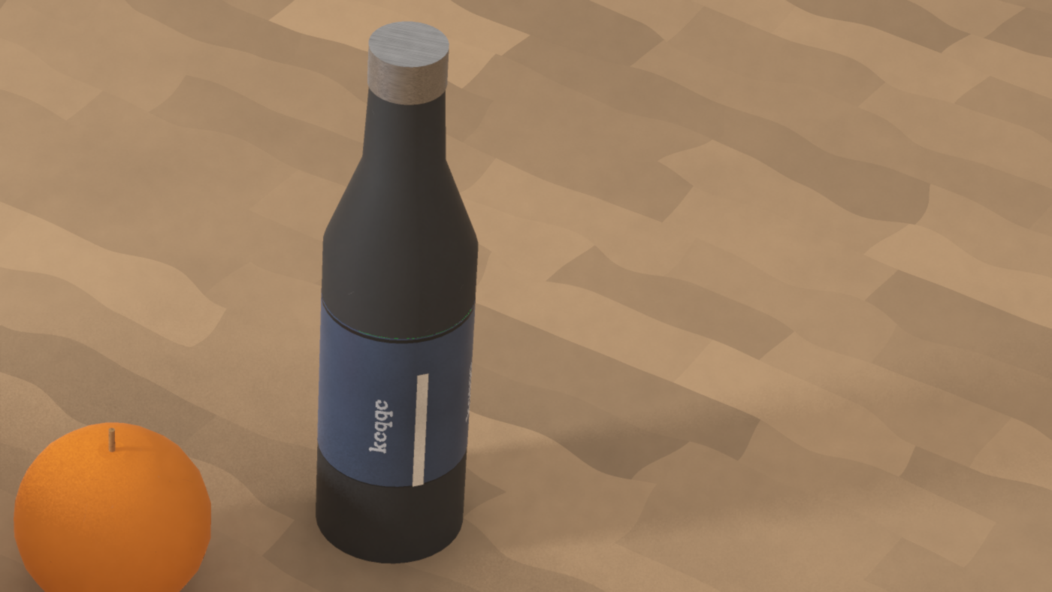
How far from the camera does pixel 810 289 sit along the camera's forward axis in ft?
5.910

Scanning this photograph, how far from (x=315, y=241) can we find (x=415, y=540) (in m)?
0.215

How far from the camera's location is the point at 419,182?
154.8 cm

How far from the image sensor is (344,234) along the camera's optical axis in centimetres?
156.5

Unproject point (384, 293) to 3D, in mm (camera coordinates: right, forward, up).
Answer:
(-54, 1562, 1)

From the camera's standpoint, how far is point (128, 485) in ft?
5.154

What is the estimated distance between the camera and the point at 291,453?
1696 millimetres

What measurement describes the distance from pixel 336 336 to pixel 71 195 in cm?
27.9

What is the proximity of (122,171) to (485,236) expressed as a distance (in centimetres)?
16.7

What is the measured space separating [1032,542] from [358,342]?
0.298 metres

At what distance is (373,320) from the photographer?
1571 mm

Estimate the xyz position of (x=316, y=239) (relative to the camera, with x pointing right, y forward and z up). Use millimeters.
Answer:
(-92, 1812, 25)

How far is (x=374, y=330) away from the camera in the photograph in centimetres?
157.4

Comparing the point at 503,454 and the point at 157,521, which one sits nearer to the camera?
the point at 157,521

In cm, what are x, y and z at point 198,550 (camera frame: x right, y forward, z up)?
(-12.7, 159.1, -9.8)

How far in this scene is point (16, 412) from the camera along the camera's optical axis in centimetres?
170.7

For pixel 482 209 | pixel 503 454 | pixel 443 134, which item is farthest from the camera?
pixel 482 209

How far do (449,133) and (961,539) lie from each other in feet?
1.124

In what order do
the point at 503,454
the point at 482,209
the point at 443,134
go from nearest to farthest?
the point at 443,134 → the point at 503,454 → the point at 482,209

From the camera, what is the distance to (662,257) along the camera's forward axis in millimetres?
1814

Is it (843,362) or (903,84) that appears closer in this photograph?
(843,362)

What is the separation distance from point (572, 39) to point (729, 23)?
0.254ft

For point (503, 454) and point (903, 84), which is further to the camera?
point (903, 84)
